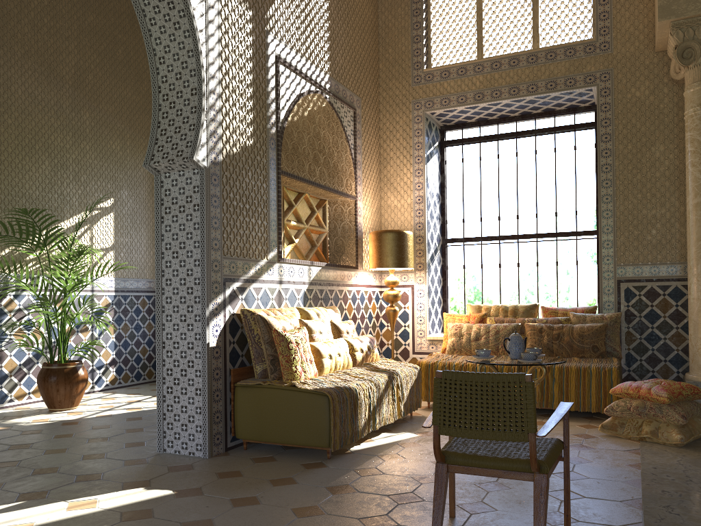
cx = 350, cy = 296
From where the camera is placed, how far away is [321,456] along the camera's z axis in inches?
256

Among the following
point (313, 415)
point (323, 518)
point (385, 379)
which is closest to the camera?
point (323, 518)

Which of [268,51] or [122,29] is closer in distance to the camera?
[268,51]

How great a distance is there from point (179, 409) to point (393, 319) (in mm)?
4348

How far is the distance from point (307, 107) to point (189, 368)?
4.16 metres

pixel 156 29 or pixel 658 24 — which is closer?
pixel 156 29

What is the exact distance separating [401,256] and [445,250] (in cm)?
200

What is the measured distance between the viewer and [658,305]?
9100 mm

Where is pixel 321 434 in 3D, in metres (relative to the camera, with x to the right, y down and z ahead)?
(-0.30, 1.43, 6.30)

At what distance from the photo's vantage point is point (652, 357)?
9136mm

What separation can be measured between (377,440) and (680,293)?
17.1ft

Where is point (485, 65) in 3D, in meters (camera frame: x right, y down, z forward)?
(2.28, -3.89, 10.20)

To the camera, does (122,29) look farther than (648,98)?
Yes

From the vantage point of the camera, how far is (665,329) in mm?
9067

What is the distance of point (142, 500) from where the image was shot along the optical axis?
5123 mm

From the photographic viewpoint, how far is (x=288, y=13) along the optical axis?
321 inches

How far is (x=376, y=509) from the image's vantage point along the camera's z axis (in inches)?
190

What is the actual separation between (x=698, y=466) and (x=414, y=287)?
18.4 ft

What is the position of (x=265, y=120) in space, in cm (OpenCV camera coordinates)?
(-106, -221, 760)

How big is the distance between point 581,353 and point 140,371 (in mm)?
8540

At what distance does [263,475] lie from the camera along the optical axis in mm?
5809

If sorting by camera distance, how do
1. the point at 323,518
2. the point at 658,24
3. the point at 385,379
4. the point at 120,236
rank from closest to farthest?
the point at 323,518 < the point at 385,379 < the point at 658,24 < the point at 120,236

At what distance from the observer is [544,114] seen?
10720mm
